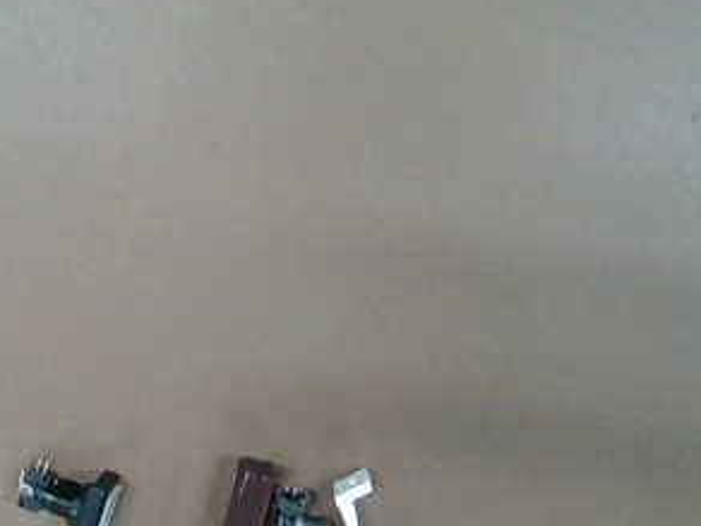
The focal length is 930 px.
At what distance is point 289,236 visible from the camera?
1.960 ft

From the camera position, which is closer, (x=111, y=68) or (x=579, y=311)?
(x=111, y=68)

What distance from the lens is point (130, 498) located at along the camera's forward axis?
2.003 feet

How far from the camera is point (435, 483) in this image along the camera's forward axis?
63.6 centimetres

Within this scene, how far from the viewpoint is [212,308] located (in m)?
0.598

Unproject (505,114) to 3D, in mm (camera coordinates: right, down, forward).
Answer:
(94, -91, 603)

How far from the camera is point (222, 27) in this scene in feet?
1.877

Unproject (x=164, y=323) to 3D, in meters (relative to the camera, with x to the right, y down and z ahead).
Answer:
(-0.121, 0.039, 0.595)

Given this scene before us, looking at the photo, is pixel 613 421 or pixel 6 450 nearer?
pixel 6 450

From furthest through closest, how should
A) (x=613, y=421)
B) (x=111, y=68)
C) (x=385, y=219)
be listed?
(x=613, y=421) → (x=385, y=219) → (x=111, y=68)

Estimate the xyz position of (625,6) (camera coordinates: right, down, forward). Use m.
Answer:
(0.164, -0.155, 0.603)

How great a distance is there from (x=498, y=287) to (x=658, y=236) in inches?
4.19

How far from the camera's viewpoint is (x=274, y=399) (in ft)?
2.010

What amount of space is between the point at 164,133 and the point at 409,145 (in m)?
0.153

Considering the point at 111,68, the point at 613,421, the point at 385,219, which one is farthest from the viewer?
the point at 613,421

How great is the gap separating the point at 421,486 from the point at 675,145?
10.71 inches

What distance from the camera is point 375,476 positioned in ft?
2.066

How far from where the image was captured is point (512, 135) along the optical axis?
0.606 meters

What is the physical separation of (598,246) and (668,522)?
201mm

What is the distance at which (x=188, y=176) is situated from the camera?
58.3cm

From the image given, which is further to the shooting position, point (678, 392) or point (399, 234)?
point (678, 392)

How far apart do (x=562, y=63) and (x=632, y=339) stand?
18.4 cm

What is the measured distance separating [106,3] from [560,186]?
30.4 cm
